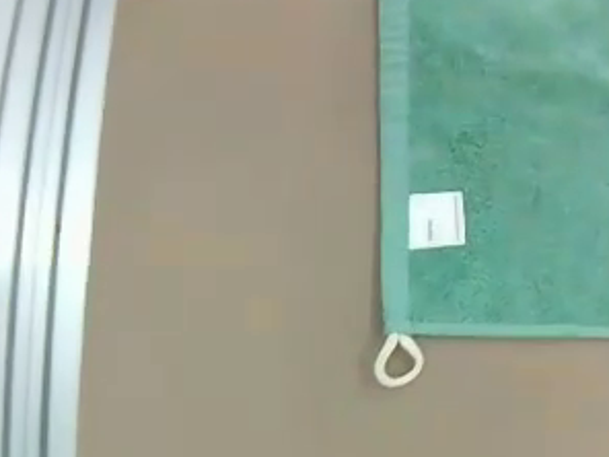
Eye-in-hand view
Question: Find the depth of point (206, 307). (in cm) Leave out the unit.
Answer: 41.4

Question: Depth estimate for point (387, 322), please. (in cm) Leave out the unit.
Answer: 42.1

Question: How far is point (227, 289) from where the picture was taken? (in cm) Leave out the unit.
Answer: 41.7

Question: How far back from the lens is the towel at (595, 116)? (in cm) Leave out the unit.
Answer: 45.8

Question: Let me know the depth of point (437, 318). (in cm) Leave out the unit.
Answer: 42.4

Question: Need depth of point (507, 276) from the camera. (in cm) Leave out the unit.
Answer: 43.2

